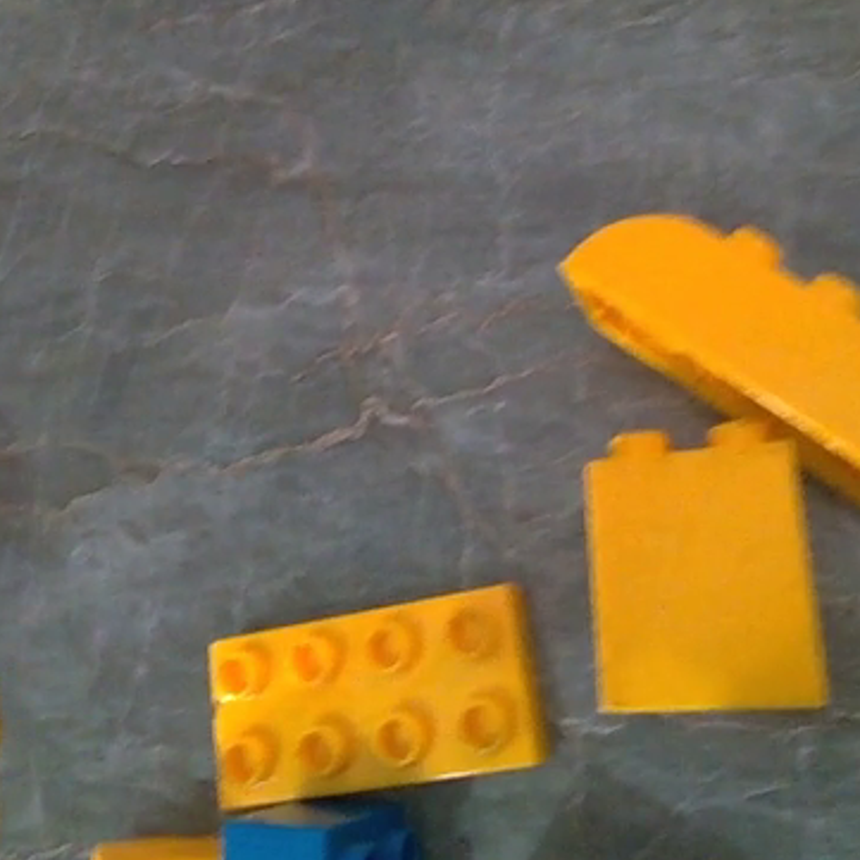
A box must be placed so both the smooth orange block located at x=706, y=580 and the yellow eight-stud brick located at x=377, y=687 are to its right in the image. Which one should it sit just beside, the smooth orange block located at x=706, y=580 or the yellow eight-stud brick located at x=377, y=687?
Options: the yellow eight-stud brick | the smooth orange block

the yellow eight-stud brick

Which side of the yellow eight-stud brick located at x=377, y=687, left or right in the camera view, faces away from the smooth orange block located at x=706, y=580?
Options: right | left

left

